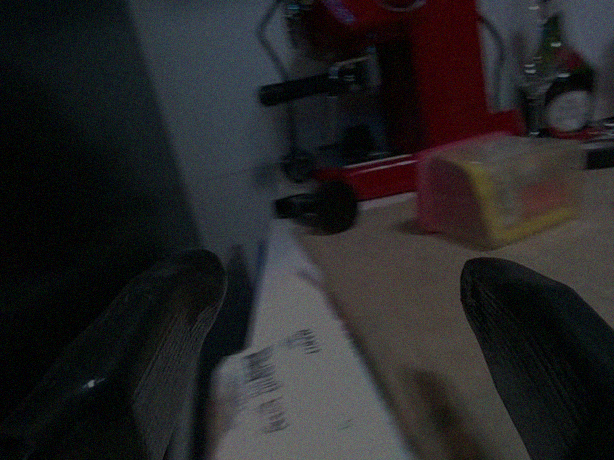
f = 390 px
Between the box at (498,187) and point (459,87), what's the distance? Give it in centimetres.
24.7 centimeters.

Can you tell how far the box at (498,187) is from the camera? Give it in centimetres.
24.9 centimeters.

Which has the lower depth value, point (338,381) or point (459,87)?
Point (338,381).

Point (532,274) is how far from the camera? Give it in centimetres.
7.9 centimeters.

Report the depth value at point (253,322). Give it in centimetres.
22.5 centimeters.

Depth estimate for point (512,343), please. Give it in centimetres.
7.7 centimeters.

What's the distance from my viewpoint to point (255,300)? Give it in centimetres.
25.8 centimeters.

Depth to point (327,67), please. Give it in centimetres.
57.7 centimeters.

